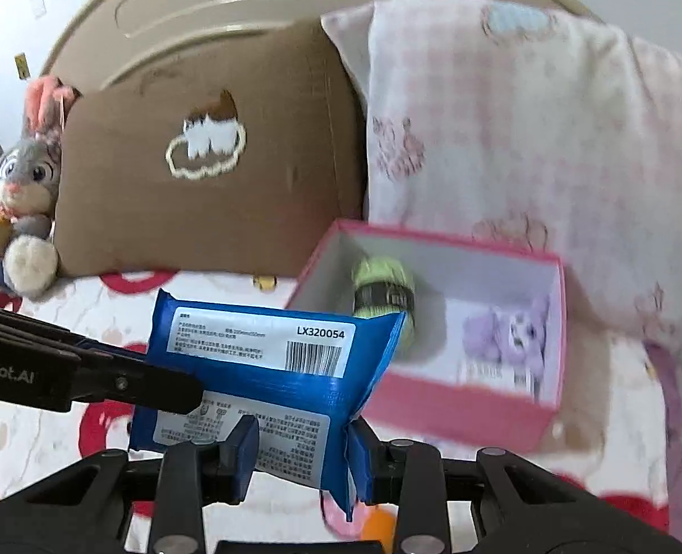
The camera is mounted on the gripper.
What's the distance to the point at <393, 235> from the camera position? around 517 millimetres
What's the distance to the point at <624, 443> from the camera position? around 356 millimetres
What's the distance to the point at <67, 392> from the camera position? around 104 millimetres
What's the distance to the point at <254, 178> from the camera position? around 538 millimetres
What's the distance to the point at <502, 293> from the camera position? around 509 millimetres
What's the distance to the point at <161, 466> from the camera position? around 76 millimetres
